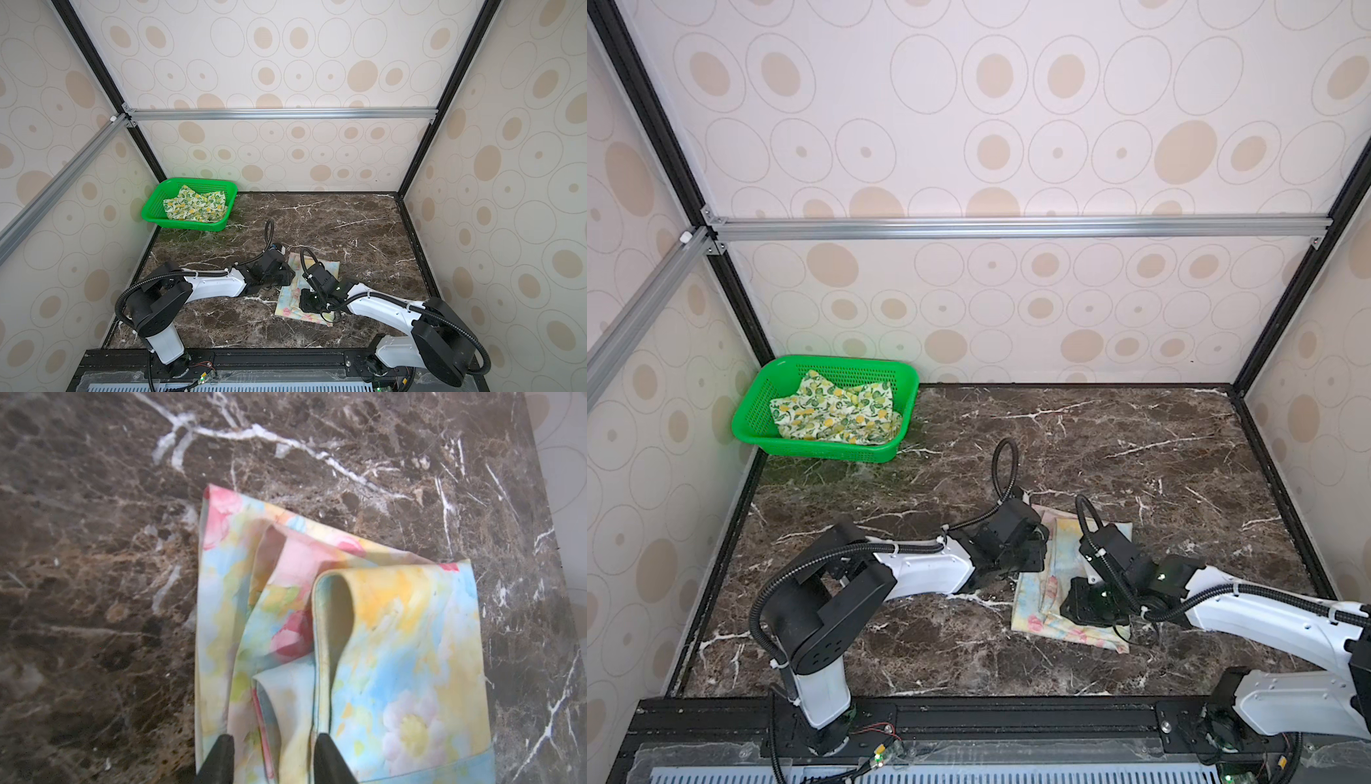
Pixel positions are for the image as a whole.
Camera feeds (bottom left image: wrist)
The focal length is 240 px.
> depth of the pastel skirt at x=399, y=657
About 13.6 cm.
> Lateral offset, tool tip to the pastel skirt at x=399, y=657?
7.0 cm to the right.
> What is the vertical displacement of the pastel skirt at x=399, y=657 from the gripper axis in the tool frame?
Nudge it 0.5 cm up.
